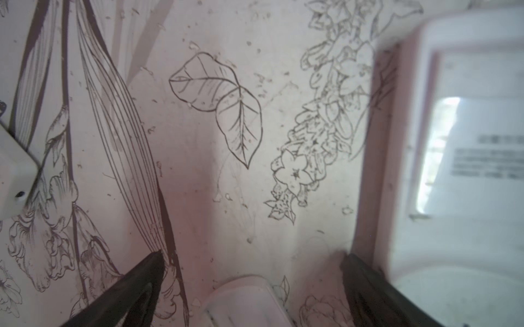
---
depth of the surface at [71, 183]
13.8 centimeters or so.

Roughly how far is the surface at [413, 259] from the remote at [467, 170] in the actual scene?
approx 3.8 centimeters

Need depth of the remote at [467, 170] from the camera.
6.9 centimeters from the camera.

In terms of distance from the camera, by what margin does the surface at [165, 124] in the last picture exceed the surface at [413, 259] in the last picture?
The surface at [165, 124] in the last picture is 3.5 centimeters farther back.

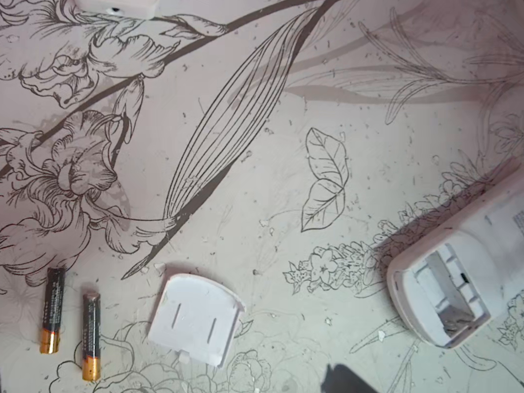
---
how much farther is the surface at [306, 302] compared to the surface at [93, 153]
About 4.5 centimeters further away.

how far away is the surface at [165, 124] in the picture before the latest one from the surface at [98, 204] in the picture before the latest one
7.9 centimeters or so.

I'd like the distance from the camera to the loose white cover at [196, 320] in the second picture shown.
It's about 19.7 centimeters away.

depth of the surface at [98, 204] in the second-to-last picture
Looks like 13.3 centimeters.

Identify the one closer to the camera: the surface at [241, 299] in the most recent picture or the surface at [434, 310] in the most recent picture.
The surface at [241, 299] in the most recent picture sits closer.

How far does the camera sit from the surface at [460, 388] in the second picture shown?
26.7 centimeters, roughly.

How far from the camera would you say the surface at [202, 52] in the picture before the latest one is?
Depth: 10.1 centimeters.

